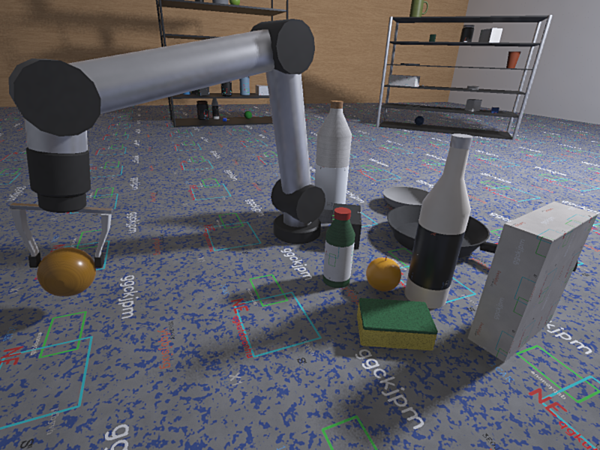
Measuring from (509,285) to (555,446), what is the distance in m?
0.191

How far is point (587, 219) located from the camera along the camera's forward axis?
0.487 metres

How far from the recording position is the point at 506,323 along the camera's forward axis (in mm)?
493

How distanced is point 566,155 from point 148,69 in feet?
6.779

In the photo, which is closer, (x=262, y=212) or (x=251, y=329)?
(x=251, y=329)

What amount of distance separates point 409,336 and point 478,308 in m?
0.115

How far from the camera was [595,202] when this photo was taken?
1.150m

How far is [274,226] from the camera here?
83.6cm

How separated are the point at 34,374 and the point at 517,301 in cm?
66.9

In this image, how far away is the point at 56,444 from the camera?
382 mm

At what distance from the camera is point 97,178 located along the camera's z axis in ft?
3.982

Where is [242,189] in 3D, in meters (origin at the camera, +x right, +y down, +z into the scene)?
(-0.194, -0.121, 1.157)

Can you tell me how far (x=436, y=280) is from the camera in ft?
1.945

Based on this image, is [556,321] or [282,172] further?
[282,172]

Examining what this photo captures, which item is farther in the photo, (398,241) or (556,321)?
(398,241)

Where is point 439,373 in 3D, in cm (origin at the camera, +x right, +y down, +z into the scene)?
(19.8, 21.2, 48.8)

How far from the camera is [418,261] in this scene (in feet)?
1.965
